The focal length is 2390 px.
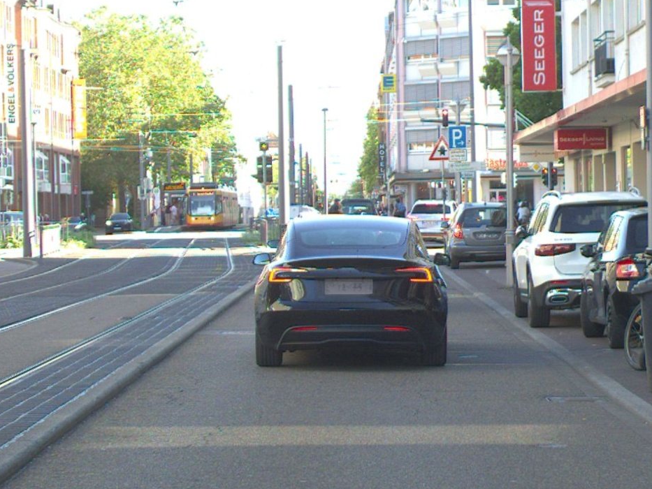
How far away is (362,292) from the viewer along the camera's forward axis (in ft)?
71.9

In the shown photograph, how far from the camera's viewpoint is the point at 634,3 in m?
60.6

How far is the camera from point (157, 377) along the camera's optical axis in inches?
822

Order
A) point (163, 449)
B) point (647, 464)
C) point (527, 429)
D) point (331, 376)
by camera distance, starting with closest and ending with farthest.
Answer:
point (647, 464) < point (163, 449) < point (527, 429) < point (331, 376)

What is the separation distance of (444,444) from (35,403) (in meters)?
3.76

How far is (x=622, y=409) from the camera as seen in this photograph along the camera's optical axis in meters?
17.9

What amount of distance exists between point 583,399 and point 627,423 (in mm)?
2429

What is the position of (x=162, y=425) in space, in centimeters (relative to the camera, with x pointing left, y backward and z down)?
(113, -1660, 124)

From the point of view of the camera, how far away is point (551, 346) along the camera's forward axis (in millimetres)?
25712

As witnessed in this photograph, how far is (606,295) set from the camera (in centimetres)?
2711

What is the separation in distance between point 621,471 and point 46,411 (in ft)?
16.1

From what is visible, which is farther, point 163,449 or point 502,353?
point 502,353

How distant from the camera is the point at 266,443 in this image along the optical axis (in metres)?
15.3

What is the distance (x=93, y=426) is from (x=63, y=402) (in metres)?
0.87

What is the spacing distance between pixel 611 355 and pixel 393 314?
8.83 feet

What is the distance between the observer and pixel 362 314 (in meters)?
21.9

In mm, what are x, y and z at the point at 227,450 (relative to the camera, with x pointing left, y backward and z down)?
(610, -14908, 1276)

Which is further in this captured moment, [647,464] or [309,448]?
[309,448]

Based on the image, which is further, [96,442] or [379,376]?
[379,376]

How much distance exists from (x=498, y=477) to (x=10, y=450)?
298 cm

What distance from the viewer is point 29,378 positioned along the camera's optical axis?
65.2ft

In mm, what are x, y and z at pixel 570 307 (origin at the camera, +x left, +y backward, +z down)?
(-3003, -29301, 774)

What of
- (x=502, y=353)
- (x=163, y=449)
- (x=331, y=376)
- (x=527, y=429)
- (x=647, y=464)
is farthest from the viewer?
(x=502, y=353)
